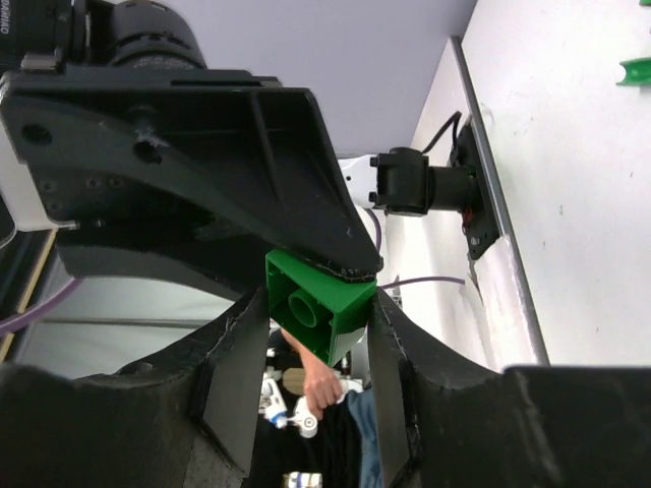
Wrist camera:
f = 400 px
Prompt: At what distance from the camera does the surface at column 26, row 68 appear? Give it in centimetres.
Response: 12.6 centimetres

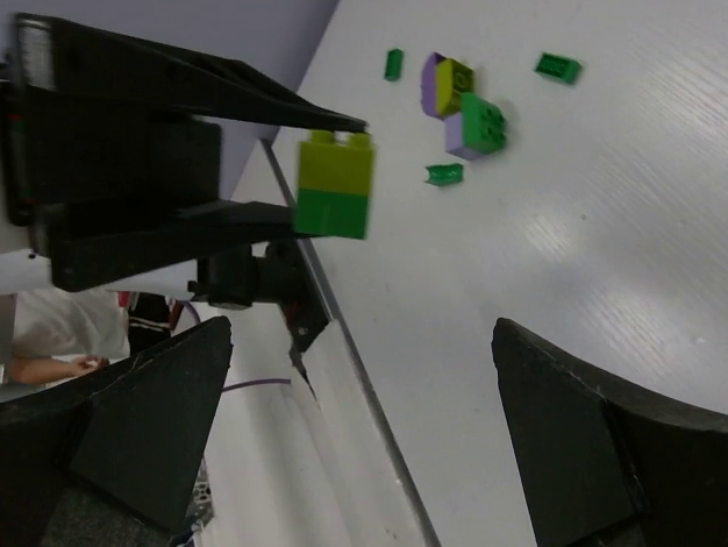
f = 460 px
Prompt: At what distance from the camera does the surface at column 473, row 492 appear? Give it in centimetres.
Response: 37.9 centimetres

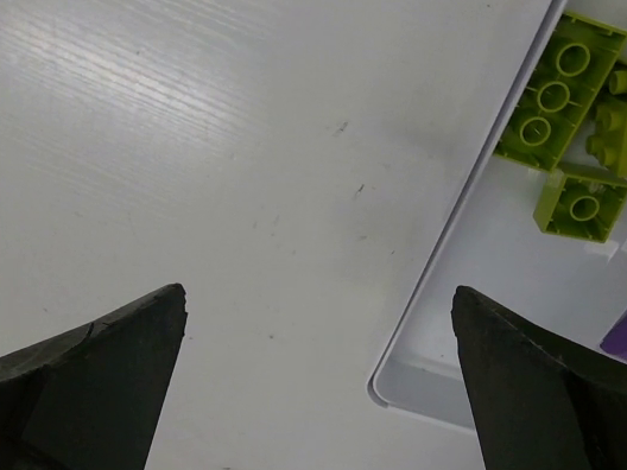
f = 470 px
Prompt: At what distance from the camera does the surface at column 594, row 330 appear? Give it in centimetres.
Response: 24.6 centimetres

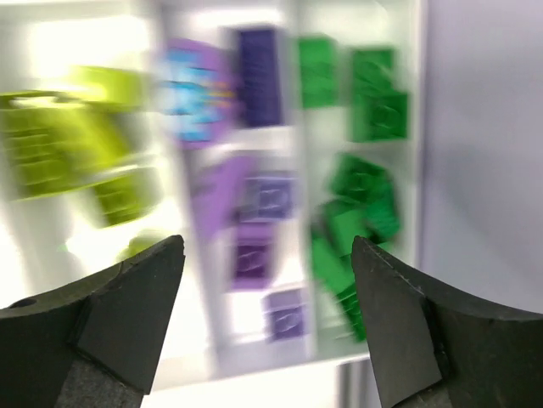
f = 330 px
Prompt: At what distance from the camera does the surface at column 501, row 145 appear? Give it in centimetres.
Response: 17.6 centimetres

